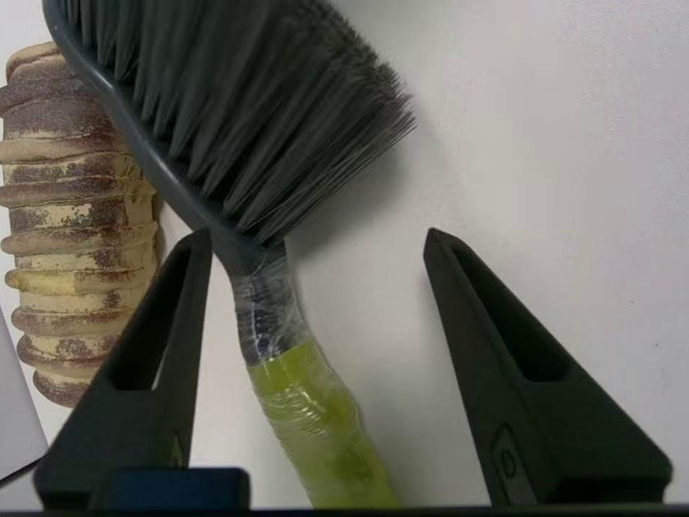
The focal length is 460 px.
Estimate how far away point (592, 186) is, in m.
0.131
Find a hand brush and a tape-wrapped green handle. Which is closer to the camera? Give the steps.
Hand brush: at (255, 101), depth ≈ 12.5 cm
Tape-wrapped green handle: at (302, 393), depth ≈ 15.3 cm
Comparison: 12.5 < 15.3
Closer: hand brush
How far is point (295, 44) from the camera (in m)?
0.113
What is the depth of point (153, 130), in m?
0.149
